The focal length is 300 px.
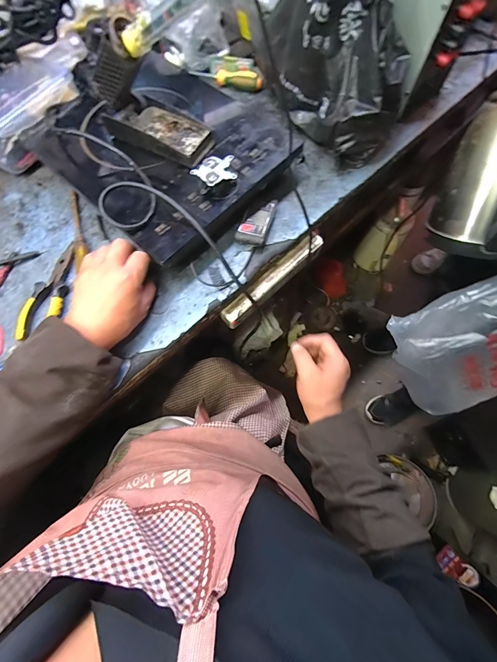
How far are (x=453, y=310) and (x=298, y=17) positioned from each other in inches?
19.73

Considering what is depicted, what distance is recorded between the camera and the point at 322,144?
1.789 feet

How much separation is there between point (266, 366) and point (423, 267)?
33.36 inches

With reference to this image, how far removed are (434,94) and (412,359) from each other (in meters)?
0.540

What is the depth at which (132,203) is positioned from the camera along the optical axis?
0.432 meters

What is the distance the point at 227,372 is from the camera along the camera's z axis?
0.679m

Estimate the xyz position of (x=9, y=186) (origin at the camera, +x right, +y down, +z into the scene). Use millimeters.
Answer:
(-442, -269, 553)

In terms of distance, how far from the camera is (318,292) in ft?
4.200

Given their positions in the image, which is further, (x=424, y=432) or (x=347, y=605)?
(x=424, y=432)

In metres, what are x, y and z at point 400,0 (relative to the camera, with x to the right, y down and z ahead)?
(0.226, -0.492, 0.443)

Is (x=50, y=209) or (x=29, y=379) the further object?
(x=50, y=209)

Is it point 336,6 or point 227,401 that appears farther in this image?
point 227,401

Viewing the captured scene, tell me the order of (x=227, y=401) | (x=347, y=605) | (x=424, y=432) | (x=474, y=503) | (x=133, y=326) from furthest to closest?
(x=424, y=432)
(x=474, y=503)
(x=227, y=401)
(x=133, y=326)
(x=347, y=605)

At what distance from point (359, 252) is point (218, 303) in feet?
3.511

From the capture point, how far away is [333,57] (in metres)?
0.447

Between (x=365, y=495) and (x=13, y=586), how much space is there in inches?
13.68

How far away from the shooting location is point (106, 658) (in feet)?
0.527

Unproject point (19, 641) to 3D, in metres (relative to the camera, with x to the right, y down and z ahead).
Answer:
(-0.132, 0.180, 0.173)

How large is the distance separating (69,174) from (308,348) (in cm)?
85.8

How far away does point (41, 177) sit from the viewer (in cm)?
54.4

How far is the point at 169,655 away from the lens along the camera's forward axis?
15.4cm

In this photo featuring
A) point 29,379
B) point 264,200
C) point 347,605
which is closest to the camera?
point 347,605

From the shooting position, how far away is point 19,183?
550 mm
